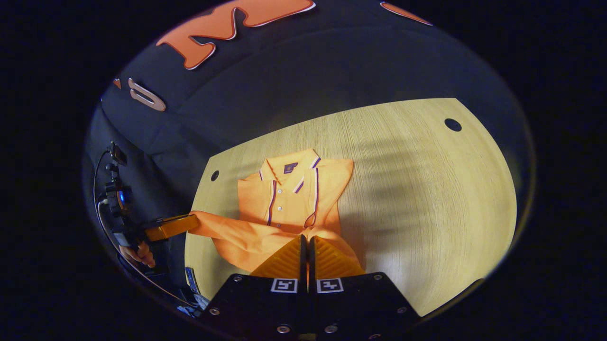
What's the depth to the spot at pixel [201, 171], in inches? roughly 29.3 inches
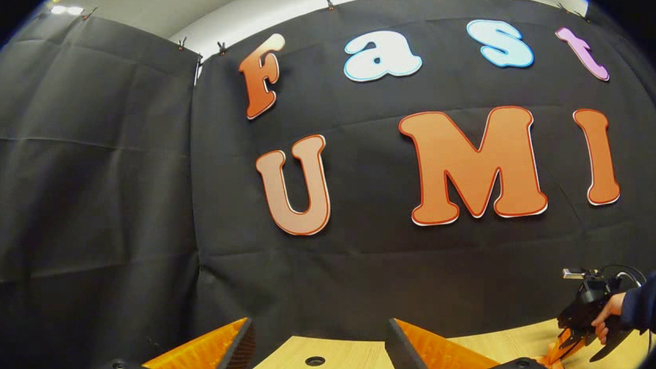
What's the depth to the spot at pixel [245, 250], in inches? roughly 30.0 inches
